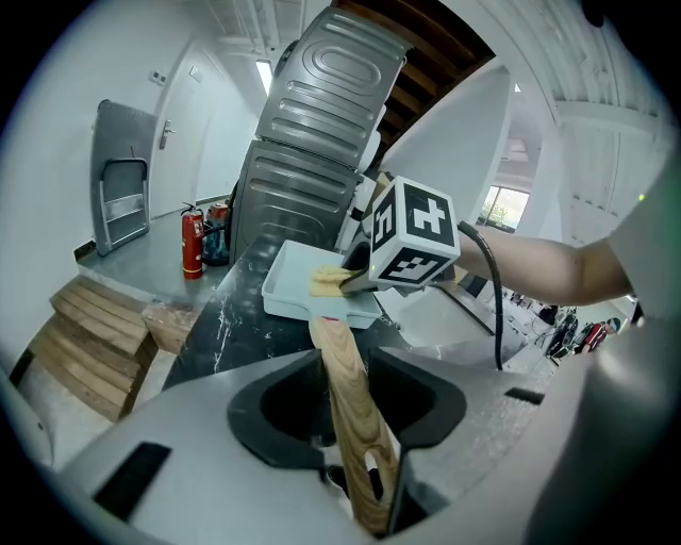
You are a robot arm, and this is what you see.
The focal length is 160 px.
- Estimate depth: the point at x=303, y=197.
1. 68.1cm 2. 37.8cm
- 1
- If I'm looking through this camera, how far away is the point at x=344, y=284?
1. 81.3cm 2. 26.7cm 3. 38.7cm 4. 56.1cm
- 2
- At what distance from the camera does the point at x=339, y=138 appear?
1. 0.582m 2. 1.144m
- 1
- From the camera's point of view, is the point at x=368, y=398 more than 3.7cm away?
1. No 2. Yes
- 2
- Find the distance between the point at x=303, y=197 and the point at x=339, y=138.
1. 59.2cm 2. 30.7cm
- 2
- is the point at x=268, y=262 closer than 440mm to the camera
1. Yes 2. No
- 1
